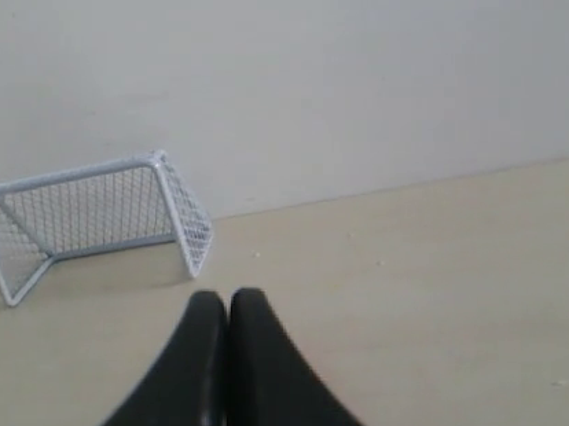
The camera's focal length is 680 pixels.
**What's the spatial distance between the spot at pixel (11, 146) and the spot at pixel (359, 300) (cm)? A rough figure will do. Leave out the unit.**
45

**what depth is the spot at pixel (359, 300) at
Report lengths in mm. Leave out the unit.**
562

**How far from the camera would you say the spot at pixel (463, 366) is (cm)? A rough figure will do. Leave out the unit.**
47

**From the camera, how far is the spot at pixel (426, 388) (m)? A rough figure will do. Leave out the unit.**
0.46

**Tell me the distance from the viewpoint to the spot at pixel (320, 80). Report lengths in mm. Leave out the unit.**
688

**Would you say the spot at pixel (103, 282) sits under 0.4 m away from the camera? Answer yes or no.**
No.

